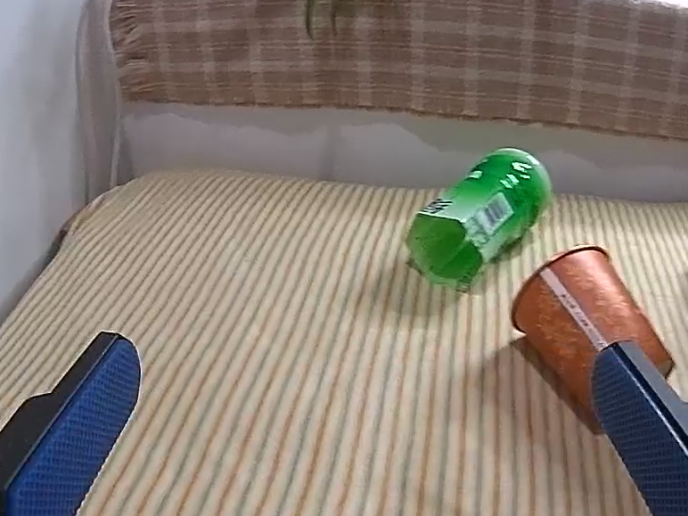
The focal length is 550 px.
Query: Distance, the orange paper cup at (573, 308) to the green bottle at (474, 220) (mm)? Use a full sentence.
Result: The orange paper cup at (573, 308) and the green bottle at (474, 220) are 99mm apart.
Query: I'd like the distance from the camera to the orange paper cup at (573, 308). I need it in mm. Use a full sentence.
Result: The distance between the lens and the orange paper cup at (573, 308) is 273mm.
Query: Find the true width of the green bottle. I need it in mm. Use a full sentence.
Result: To fit around the green bottle, the fingers should spread 55mm.
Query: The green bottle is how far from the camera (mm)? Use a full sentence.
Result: The depth of the green bottle is 352mm.
